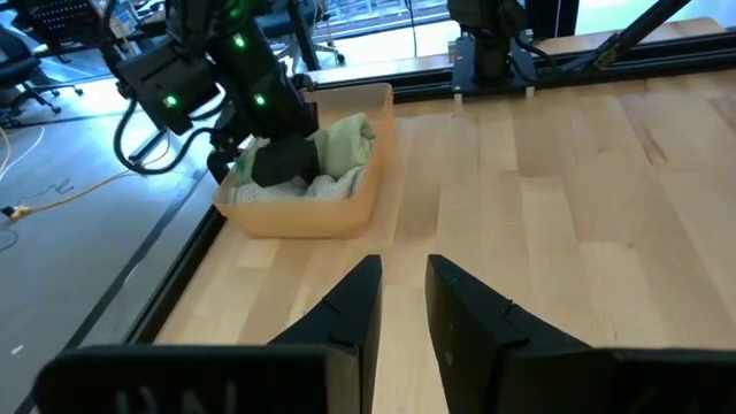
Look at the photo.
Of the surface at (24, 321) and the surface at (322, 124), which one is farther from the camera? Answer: Probably the surface at (24, 321).
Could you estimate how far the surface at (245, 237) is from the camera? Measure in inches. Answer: Approximately 19.1 inches.
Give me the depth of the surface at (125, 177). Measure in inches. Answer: Roughly 96.5 inches.
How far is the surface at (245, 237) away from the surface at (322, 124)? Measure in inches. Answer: About 9.3 inches apart.
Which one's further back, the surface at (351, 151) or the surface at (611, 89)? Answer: The surface at (611, 89) is further away.
